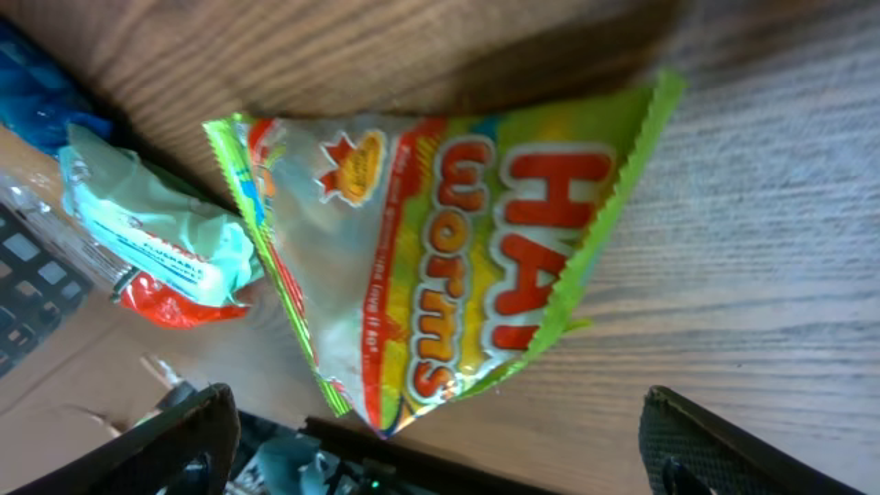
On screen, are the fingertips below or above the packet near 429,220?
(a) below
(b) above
(a) below
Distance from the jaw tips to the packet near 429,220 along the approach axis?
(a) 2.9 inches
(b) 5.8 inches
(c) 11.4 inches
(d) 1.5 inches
(d) 1.5 inches
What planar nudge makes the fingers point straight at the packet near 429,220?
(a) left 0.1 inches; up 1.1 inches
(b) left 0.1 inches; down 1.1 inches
(a) left 0.1 inches; up 1.1 inches
